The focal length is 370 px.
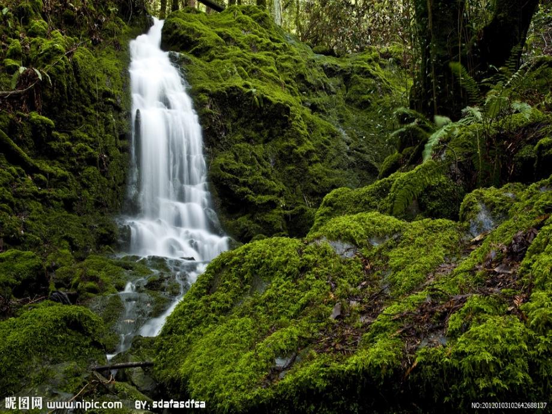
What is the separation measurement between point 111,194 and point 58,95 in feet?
7.58

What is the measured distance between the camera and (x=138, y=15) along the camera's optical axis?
12.7m

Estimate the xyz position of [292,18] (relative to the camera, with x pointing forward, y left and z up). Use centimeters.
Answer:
(2350, -104, 1183)

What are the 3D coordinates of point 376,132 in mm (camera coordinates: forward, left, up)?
(12578, -3384, 2515)

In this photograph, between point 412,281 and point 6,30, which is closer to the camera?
point 412,281

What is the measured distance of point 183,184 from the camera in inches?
373

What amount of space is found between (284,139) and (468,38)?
637 centimetres

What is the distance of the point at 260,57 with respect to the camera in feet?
41.9

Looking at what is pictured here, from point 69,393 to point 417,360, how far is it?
2.30 m

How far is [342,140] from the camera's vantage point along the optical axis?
39.5 feet

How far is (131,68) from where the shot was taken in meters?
10.6

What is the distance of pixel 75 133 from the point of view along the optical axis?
810 cm

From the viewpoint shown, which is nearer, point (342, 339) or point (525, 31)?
point (342, 339)

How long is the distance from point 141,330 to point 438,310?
4.46m

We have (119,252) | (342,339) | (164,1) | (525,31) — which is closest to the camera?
(342,339)

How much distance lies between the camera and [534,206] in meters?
2.19

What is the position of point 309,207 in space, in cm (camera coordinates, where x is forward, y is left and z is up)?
(1007, -91, -1)

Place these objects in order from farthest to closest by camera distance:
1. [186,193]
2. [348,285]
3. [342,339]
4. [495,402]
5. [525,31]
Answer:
1. [186,193]
2. [525,31]
3. [348,285]
4. [342,339]
5. [495,402]

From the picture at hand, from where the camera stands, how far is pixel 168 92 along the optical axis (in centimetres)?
1045

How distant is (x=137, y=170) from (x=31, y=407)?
286 inches

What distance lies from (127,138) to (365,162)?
6901 mm

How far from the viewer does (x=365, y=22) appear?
17.3 meters
